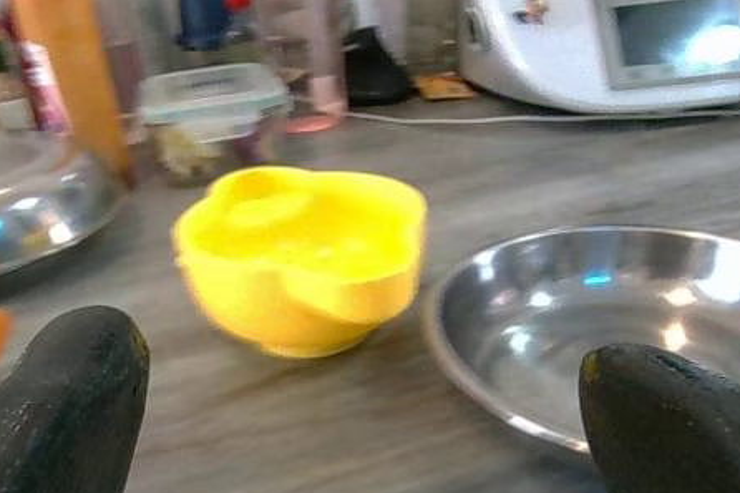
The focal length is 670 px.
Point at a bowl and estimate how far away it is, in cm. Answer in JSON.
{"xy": [267, 221], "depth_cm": 32.6}
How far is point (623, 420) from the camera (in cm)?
9.0
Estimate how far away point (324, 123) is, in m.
0.615
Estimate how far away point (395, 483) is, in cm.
22.2
